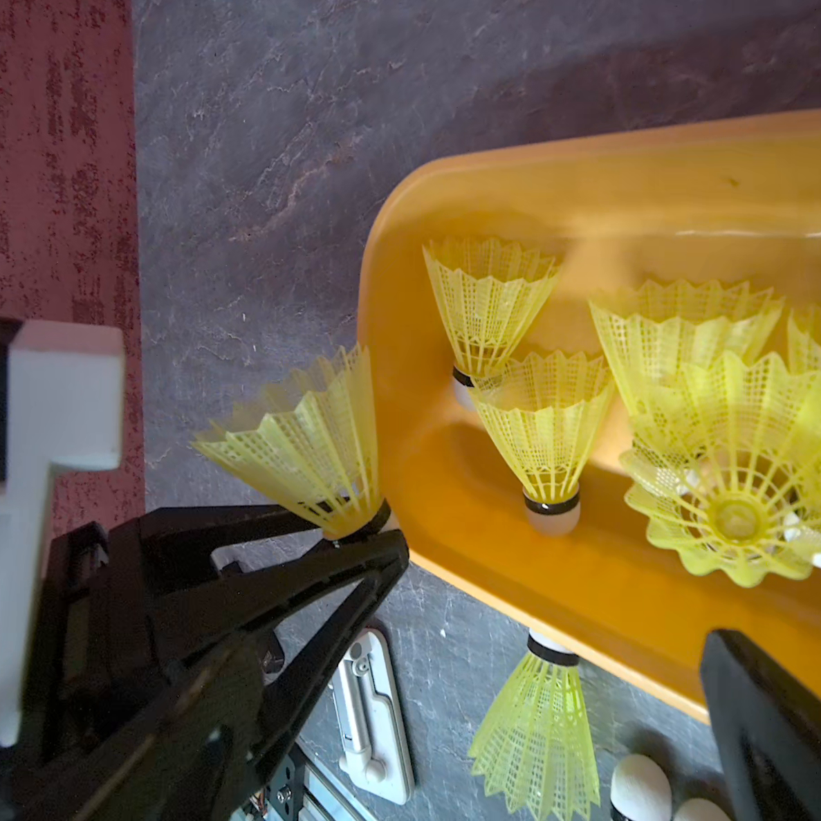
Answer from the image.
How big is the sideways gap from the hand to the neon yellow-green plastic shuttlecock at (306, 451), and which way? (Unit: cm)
6.1 cm left

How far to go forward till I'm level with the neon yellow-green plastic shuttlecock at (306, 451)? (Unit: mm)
approximately 73 mm

